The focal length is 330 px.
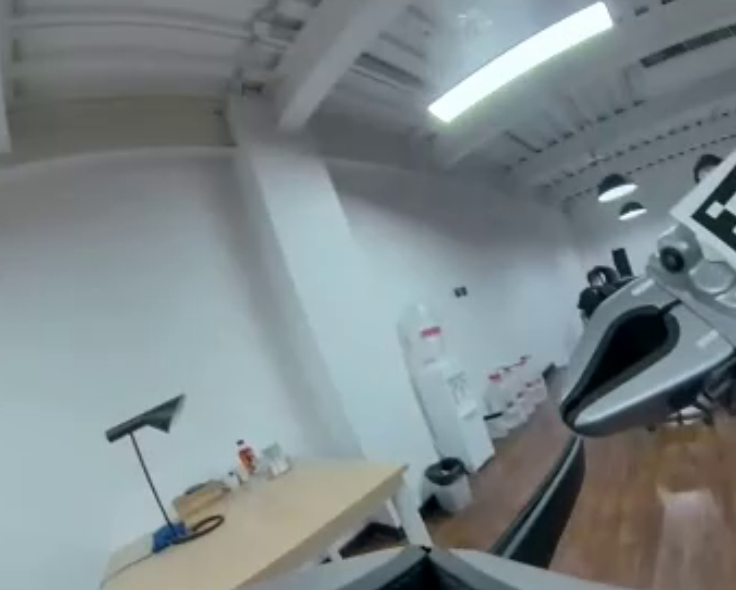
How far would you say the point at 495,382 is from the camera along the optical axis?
2.889m

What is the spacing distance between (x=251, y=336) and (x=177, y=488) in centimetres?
92.3

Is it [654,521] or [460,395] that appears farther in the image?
[460,395]

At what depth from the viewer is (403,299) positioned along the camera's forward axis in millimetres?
2770

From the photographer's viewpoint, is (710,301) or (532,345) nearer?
(710,301)

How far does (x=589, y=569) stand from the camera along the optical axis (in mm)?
811

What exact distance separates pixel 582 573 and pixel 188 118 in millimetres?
3282

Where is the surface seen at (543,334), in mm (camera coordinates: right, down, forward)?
(2524, 480, 4296)

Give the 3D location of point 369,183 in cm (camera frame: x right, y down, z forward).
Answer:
(-0.3, -99.0, 297.2)

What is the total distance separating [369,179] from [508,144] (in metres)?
2.362

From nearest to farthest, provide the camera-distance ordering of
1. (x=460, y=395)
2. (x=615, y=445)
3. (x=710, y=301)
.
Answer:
(x=710, y=301)
(x=615, y=445)
(x=460, y=395)

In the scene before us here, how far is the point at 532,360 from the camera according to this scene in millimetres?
3344

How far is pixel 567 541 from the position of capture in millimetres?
1034

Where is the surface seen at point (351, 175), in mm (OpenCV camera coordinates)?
(-151, -1030, 2871)

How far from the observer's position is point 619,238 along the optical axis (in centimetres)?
472.6

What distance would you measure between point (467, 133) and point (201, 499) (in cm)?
381.1

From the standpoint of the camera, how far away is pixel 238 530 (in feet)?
2.877

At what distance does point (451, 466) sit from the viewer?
1.871 metres

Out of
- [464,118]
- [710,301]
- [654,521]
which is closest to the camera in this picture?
[710,301]

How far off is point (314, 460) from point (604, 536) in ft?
4.656

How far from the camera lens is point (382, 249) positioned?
280.3 cm

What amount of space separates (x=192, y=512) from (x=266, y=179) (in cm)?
186.5

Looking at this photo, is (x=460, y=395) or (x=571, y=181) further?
(x=571, y=181)
